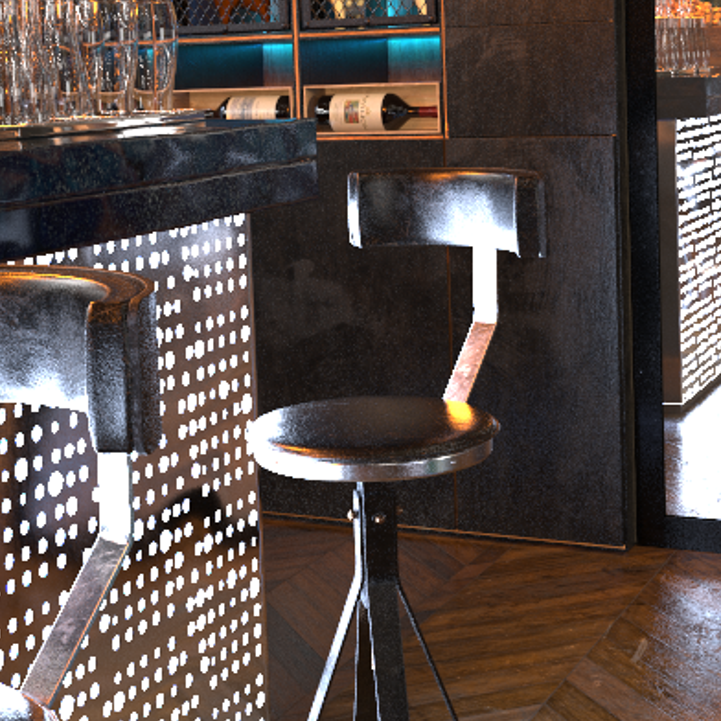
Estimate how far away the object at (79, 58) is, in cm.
284.3
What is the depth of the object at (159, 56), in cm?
283.4
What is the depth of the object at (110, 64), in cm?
274.2
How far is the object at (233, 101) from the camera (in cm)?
456.1
